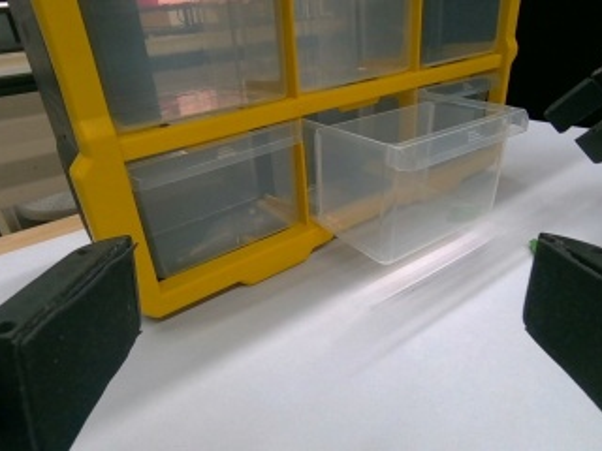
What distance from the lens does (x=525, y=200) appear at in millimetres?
379

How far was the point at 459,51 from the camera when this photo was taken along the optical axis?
36.3cm

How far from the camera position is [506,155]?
0.485 m

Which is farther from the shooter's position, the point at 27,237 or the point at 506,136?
the point at 27,237

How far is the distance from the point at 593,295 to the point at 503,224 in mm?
297

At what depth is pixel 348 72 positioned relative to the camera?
0.298 m

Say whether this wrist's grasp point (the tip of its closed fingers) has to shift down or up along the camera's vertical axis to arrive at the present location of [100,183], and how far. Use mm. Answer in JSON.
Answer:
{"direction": "up", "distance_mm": 29}

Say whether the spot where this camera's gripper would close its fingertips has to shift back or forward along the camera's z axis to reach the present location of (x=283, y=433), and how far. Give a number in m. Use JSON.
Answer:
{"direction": "forward", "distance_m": 0.075}

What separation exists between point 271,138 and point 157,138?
0.246ft

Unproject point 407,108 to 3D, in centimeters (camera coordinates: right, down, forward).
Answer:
(8.2, -9.1, 31.9)

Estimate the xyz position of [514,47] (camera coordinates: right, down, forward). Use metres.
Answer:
(0.203, -0.169, 0.393)

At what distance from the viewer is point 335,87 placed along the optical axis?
0.292 metres

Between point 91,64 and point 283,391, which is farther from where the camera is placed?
point 283,391

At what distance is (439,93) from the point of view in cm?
35.0

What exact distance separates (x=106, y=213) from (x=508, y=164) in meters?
0.417

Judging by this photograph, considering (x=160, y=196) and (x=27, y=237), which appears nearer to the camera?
(x=160, y=196)

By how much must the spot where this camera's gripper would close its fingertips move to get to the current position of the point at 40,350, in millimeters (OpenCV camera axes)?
(-45, 11, -54)

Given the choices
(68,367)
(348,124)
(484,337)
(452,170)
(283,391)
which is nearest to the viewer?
(68,367)

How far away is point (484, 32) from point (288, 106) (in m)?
0.229

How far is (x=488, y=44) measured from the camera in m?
0.383

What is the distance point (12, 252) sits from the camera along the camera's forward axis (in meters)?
0.355

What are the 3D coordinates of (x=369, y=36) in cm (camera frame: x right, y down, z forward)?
(5.0, -13.8, 29.9)

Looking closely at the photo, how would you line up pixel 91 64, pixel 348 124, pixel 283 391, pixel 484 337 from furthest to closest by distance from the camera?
1. pixel 348 124
2. pixel 484 337
3. pixel 283 391
4. pixel 91 64

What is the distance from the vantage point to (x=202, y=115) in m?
0.240

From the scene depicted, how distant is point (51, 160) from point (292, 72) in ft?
3.984

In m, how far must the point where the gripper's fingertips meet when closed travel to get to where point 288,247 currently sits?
0.185

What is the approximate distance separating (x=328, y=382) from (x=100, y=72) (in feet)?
0.642
